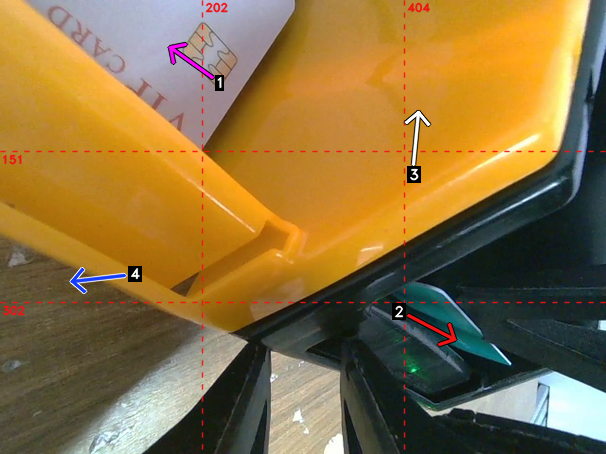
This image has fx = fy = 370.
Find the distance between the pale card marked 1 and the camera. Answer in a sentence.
I'd say 7 centimeters.
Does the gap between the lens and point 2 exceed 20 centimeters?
nope
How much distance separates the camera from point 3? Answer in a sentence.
It's roughly 6 centimeters from the lens.
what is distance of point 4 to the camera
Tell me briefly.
Close to 8 centimeters.
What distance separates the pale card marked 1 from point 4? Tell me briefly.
Roughly 5 centimeters in a straight line.
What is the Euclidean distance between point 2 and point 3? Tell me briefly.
About 8 centimeters apart.
